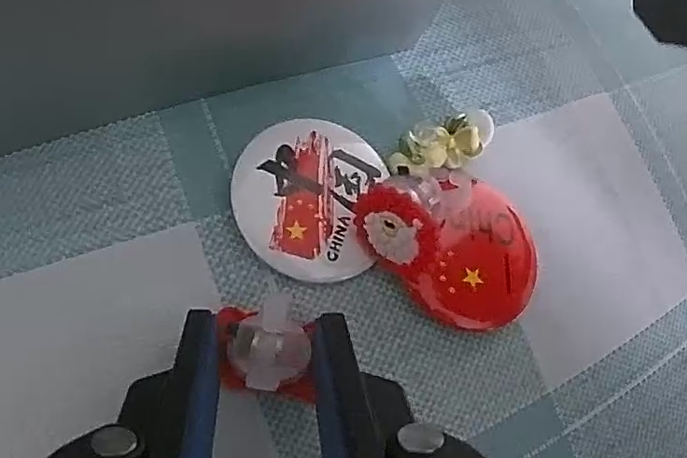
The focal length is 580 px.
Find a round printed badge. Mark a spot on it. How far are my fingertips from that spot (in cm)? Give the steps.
Where the fingertips would meet: at (260, 341), depth ≈ 13.1 cm
Round printed badge: at (301, 176), depth ≈ 13.9 cm
Forward = object depth - fingertip depth = 13.9 - 13.1 = 0.8 cm
Right of the fingertips ≈ 1.0 cm
Down from the fingertips ≈ -3.8 cm
Distance = √(forward² + right² + down²) = √(0.8² + 1.0² + (-3.8)²) = 4.0 cm
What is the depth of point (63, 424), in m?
0.115
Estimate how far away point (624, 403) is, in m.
0.130
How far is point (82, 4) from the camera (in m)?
0.101
